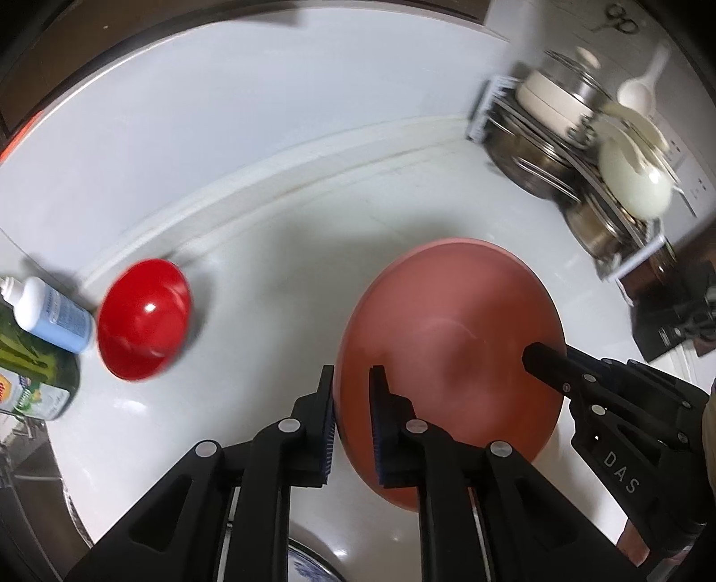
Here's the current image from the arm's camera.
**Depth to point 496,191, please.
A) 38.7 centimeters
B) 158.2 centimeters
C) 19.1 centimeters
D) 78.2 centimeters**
A

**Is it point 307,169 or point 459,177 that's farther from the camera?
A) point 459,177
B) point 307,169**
A

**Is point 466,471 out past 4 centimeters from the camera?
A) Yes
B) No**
A

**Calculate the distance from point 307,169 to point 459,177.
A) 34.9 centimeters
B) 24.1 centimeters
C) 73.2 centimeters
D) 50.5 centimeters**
B

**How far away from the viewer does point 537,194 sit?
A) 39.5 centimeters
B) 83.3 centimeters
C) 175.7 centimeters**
A

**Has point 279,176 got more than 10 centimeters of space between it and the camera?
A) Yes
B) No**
A

